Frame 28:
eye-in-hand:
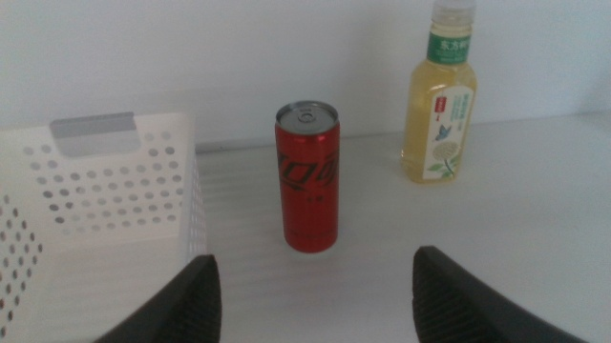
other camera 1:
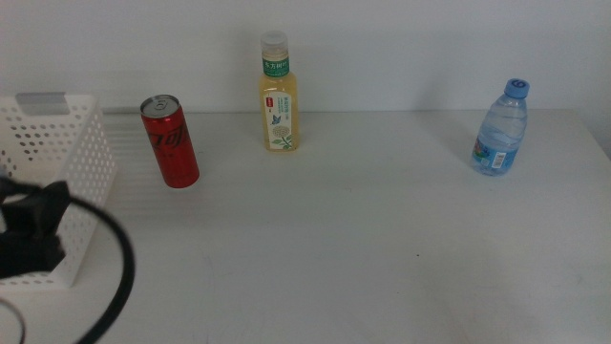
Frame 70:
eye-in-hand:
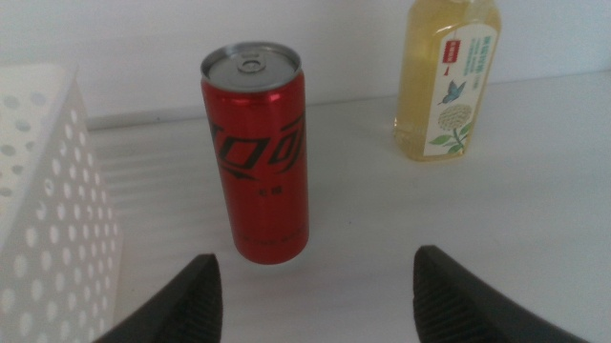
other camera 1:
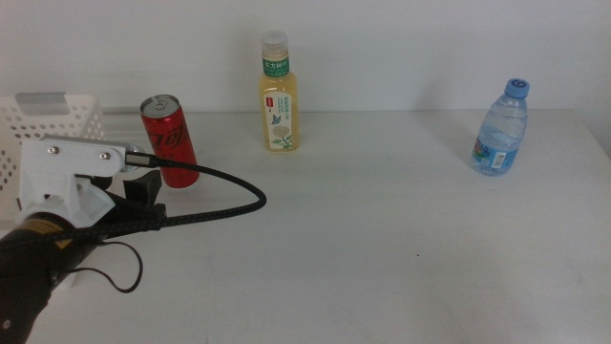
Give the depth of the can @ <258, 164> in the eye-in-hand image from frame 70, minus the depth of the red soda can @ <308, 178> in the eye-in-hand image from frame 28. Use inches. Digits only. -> -4.9
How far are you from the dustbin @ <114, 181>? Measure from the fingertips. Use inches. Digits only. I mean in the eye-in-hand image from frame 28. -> 13.6
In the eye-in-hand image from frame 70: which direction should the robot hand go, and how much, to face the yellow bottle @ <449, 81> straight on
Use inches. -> 4.1 right, 0.7 up
